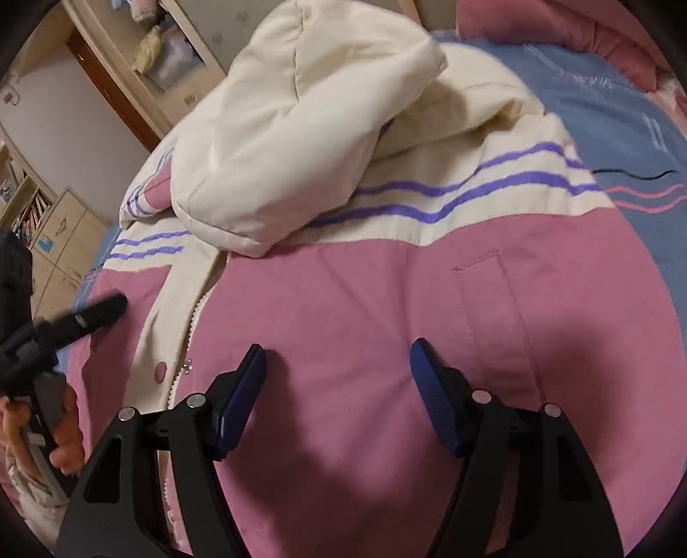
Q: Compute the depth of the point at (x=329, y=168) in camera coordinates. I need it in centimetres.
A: 11.9cm
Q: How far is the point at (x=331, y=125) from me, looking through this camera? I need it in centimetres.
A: 11.0cm
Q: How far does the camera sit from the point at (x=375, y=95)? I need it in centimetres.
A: 10.5cm
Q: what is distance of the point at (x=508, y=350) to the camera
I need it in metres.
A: 0.082m
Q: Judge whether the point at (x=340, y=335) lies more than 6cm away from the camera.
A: yes
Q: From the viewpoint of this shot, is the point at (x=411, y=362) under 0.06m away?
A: no
